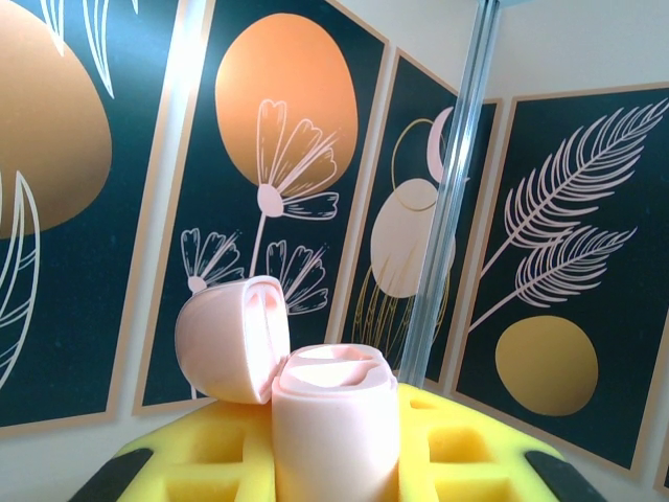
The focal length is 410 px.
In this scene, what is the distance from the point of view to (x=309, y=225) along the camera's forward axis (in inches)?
26.56

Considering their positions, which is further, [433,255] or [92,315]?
[433,255]

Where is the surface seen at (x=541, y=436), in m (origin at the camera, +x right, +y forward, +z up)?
(0.377, 0.736, -0.329)

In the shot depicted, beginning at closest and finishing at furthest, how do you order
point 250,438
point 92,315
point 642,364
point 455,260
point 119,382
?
point 250,438, point 92,315, point 119,382, point 642,364, point 455,260

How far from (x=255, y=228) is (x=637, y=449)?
0.68m

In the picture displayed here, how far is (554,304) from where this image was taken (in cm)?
74.8

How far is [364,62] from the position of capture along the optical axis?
2.279 ft

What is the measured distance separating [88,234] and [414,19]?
2.184 ft

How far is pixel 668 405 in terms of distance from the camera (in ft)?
2.04

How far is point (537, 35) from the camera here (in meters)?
0.82

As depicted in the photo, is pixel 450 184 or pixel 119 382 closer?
pixel 119 382

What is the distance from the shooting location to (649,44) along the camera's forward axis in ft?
2.26

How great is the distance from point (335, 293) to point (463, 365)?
13.19 inches

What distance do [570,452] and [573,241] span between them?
1.199 ft

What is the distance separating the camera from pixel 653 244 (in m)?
0.65

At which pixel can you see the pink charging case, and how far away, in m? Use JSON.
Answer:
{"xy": [335, 412], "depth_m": 0.058}

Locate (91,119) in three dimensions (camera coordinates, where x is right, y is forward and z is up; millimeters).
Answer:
(-259, 441, 144)

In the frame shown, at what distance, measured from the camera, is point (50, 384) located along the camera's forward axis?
458 millimetres
